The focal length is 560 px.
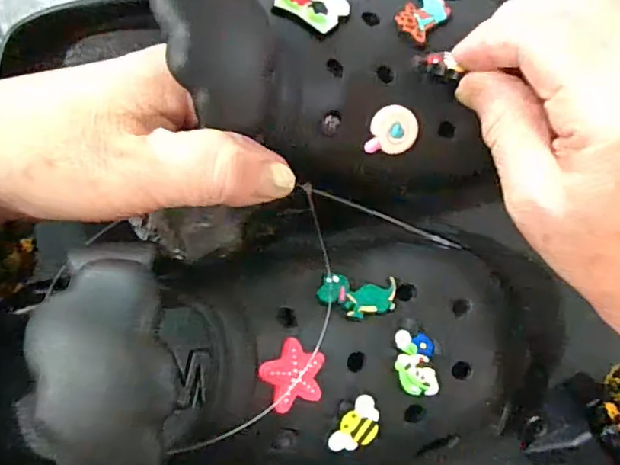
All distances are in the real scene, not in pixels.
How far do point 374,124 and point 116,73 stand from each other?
9.7cm

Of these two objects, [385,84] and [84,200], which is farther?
[385,84]

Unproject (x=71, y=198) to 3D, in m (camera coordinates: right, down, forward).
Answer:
(-0.073, -0.010, 0.171)

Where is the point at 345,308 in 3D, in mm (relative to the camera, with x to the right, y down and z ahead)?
(13, 28, 210)

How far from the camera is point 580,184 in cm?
17.5

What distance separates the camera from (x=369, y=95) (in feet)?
0.729

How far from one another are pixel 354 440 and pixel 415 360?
0.038m

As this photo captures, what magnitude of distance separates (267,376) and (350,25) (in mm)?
139

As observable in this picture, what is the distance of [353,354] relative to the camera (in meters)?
0.211

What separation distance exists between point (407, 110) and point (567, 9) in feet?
0.212

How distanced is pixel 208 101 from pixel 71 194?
0.052 metres

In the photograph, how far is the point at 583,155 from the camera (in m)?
0.171

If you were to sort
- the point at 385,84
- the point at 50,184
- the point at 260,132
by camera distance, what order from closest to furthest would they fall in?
the point at 50,184 < the point at 260,132 < the point at 385,84

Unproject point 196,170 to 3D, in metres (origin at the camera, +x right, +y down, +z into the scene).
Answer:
(-0.036, -0.020, 0.177)

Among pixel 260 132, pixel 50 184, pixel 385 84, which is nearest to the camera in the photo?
pixel 50 184

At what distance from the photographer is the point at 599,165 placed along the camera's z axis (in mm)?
169

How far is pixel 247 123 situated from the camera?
0.645ft

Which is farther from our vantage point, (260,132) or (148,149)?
(260,132)

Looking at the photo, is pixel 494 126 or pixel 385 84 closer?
pixel 494 126

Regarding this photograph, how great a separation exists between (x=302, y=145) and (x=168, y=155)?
57mm

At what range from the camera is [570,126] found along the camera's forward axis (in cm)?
17.2

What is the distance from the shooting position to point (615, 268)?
0.594ft

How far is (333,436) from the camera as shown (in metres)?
0.207
